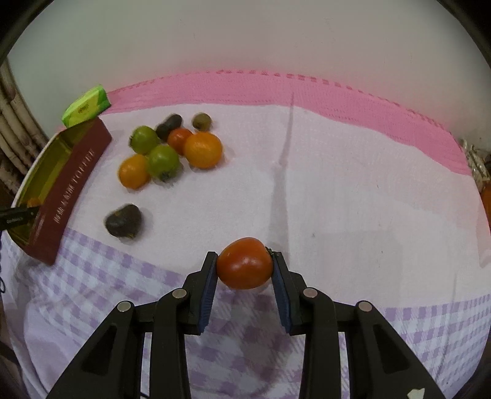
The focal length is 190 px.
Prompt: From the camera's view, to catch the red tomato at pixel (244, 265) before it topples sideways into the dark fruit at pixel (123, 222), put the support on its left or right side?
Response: left

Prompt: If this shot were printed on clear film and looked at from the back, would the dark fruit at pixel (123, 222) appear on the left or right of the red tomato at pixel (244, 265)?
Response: right

